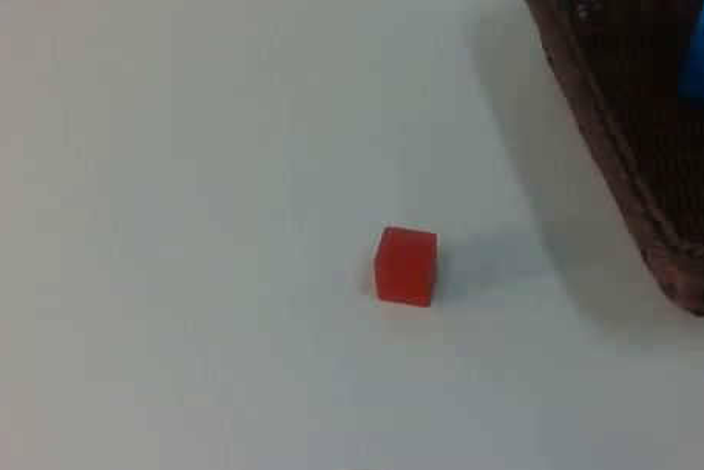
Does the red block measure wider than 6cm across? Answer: No.
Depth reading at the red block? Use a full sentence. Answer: The camera is separated from the red block by 48.0cm.
